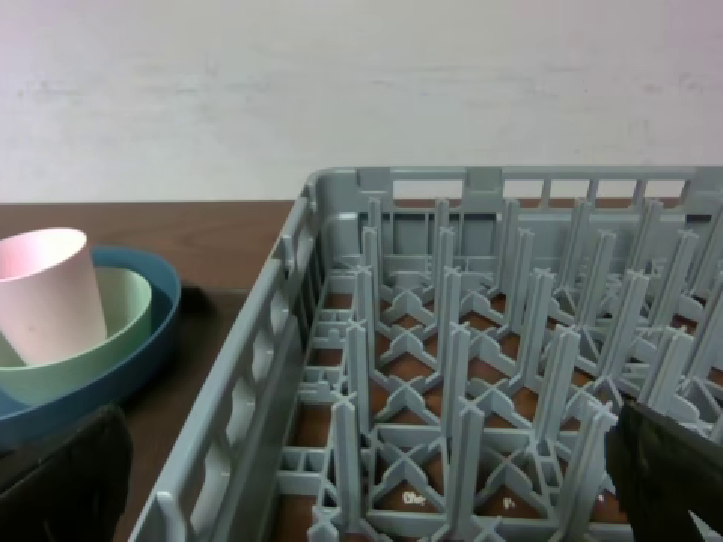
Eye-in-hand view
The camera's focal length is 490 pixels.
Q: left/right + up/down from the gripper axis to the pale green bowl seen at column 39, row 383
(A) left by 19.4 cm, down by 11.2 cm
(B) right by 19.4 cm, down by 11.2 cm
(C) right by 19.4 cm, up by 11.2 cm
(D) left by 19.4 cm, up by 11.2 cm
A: A
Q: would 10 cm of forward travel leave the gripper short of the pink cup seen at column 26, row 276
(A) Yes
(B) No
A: A
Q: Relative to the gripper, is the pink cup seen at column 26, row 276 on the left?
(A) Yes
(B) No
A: A
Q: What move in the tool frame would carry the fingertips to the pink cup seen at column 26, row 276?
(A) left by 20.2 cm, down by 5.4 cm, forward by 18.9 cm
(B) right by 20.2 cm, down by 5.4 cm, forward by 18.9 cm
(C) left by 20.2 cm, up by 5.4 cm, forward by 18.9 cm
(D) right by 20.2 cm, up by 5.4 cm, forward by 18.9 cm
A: A
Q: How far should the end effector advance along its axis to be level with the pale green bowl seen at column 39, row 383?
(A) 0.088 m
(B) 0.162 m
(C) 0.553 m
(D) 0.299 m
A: B
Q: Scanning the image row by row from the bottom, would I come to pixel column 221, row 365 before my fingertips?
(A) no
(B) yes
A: A
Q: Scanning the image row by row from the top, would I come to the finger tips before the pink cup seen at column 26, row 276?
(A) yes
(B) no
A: B
